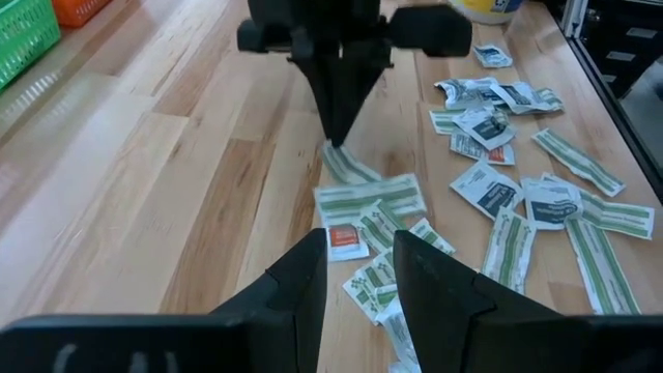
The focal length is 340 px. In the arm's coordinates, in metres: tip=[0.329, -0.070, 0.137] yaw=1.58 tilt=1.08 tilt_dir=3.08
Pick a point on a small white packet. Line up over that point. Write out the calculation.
Small white packet: pixel (491, 192)
Going straight down, the gripper lands at: (324, 359)
Offset right in the image ≈ 0.142 m
Offset up in the image ≈ 0.133 m
Image right, in the arm's axes = (cos(yaw), sin(yaw)) = (cos(1.58), sin(1.58)) = (-0.009, 1.000)
Image up, in the arm's axes = (-sin(yaw), cos(yaw)) = (-1.000, -0.009)
Move = offset right * image right + offset up * image up = 0.142 * (-0.009, 1.000) + 0.133 * (-1.000, -0.009) = (-0.134, 0.141) m
Target = tip + move = (0.329, -0.070) + (-0.134, 0.141) = (0.195, 0.071) m
Distance to move = sqrt((-0.134)^2 + 0.141^2) = 0.195 m
Already lined up (within 0.02 m)? 0.195 >= 0.02, so no
